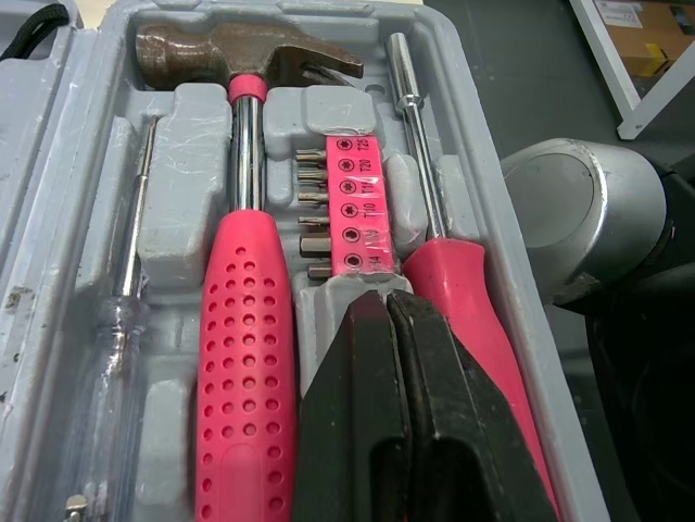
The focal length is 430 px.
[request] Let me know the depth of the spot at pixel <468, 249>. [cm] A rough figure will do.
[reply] roughly 12 cm
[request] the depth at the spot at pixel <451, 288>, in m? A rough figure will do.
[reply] roughly 0.11 m
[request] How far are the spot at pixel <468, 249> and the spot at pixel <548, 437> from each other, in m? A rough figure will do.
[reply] roughly 0.05 m
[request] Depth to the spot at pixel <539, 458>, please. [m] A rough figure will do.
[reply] roughly 0.10 m
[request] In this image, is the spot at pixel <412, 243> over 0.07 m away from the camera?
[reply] yes
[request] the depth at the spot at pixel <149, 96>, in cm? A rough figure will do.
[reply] roughly 13 cm
